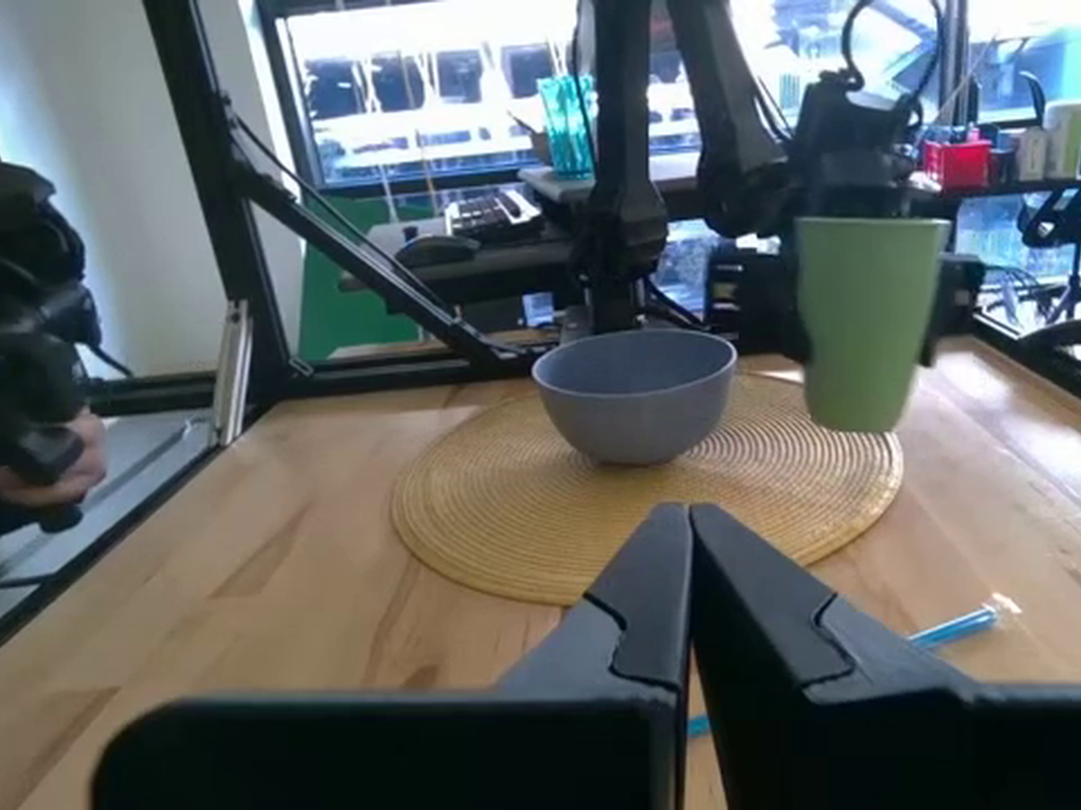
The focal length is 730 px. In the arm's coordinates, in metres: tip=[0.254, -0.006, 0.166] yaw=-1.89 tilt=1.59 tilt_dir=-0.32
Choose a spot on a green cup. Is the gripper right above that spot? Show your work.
Green cup: pixel (865, 257)
Going straight down, the gripper lands: below the image
Gap right in the image ≈ 0.115 m
Gap up in the image ≈ 0.301 m
Image right, in the arm's axes = (cos(yaw), sin(yaw)) = (cos(-1.89), sin(-1.89)) = (-0.314, -0.949)
Image up, in the arm's axes = (-sin(yaw), cos(yaw)) = (0.949, -0.314)
Move = gap right × image right + gap up × image up = 0.115 × (-0.314, -0.949) + 0.301 × (0.949, -0.314) = (0.250, -0.204) m
Goal = tip + move = (0.254, -0.006) + (0.250, -0.204) = (0.504, -0.210) m
Length of the move = √(0.250² + (-0.204)²) = 0.323 m
Lined up (within 0.02 m)? 0.323 ≥ 0.02, so no
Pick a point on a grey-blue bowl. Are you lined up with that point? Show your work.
Grey-blue bowl: pixel (645, 424)
Going straight down, the gripper lands: below the image
Gap right in the image ≈ -0.012 m
Gap up in the image ≈ 0.345 m
Image right, in the arm's axes = (cos(yaw), sin(yaw)) = (cos(-1.89), sin(-1.89)) = (-0.314, -0.949)
Image up, in the arm's axes = (-sin(yaw), cos(yaw)) = (0.949, -0.314)
Move = gap right × image right + gap up × image up = -0.012 × (-0.314, -0.949) + 0.345 × (0.949, -0.314) = (0.331, -0.097) m
Goal = tip + move = (0.254, -0.006) + (0.331, -0.097) = (0.585, -0.103) m
Length of the move = √(0.331² + (-0.097)²) = 0.345 m
Lined up (within 0.02 m)? 0.345 ≥ 0.02, so no
